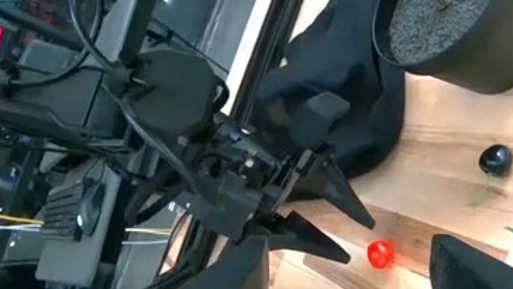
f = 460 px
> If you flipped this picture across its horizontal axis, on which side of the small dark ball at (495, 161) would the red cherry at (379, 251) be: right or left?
Left.
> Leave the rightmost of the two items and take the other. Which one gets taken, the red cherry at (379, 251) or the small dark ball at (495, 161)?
The red cherry.
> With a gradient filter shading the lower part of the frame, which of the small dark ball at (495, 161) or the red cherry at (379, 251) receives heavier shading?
The red cherry.
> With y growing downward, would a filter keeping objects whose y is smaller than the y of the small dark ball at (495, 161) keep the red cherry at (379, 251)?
No.
